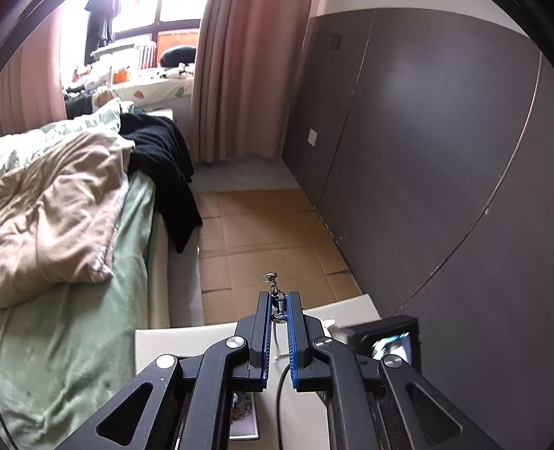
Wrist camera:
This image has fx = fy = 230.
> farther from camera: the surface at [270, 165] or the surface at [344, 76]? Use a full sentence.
Out of the surface at [270, 165] and the surface at [344, 76], the one further from the camera is the surface at [270, 165].
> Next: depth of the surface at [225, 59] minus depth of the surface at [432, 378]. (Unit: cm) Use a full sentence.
Taking the surface at [432, 378] as the reference, the surface at [225, 59] is farther away by 56.4 cm.
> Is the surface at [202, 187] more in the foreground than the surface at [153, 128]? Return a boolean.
false
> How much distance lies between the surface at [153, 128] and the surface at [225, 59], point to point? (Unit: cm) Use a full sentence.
Between the surface at [153, 128] and the surface at [225, 59], the distance is 65.9 cm.
